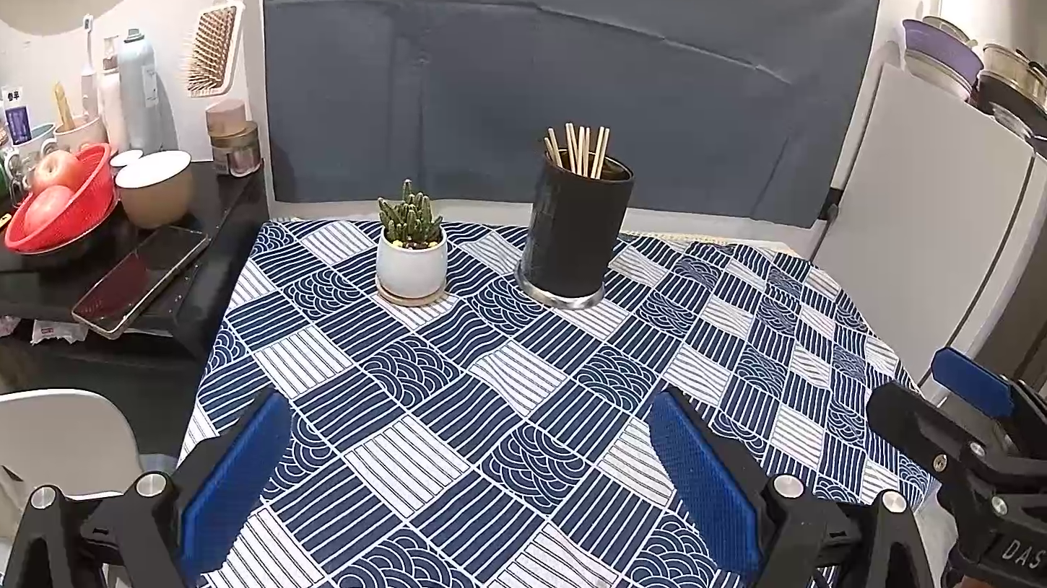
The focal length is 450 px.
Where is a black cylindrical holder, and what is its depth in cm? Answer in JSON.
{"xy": [575, 222], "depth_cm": 46.3}
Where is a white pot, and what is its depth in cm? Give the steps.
Location: (411, 274)
Edges: (376, 265), (446, 265)
Size in the image = 446 - 376 = 70 px
Physical size: about 7.5 cm
Distance = focal length * physical size / size in the image = 450 * 7.5 / 70 = 48.2 cm
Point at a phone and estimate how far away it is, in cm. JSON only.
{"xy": [122, 294], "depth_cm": 33.4}
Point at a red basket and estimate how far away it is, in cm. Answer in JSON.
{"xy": [90, 205], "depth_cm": 35.1}
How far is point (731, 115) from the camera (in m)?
0.66
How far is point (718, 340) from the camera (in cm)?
49.6
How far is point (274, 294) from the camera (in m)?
0.47
